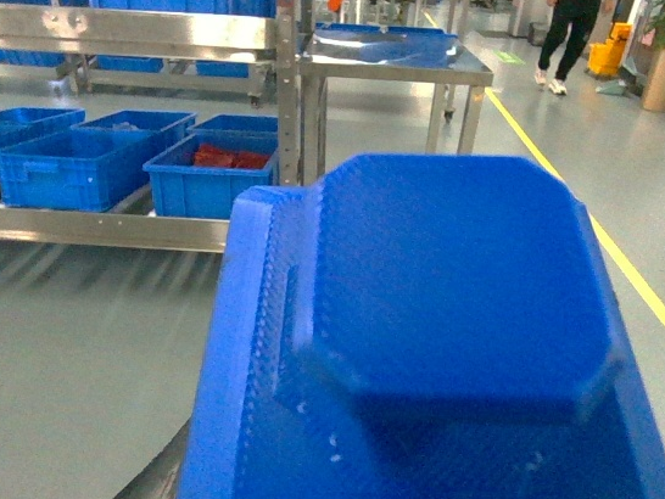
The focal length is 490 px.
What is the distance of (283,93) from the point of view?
133.5cm

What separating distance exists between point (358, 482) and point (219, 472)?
1.8cm

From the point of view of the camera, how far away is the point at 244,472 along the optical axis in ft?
0.203

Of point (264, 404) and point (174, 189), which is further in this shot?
point (174, 189)

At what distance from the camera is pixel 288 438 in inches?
2.55

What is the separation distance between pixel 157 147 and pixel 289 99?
2.330ft

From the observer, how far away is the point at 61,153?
172.7 cm

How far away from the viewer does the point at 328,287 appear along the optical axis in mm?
61

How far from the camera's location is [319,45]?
160.6 cm

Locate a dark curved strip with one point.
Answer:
(145, 493)

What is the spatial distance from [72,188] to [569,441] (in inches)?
63.45

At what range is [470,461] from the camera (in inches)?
2.38

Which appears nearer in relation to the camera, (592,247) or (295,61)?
(592,247)

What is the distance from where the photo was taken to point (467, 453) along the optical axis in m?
0.060

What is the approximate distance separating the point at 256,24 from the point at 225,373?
3.925 feet

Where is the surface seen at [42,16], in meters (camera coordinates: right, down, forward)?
(-0.667, -0.538, 1.135)

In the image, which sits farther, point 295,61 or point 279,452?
point 295,61

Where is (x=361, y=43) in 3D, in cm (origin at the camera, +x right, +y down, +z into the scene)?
(10.0, -71.8, 169.6)
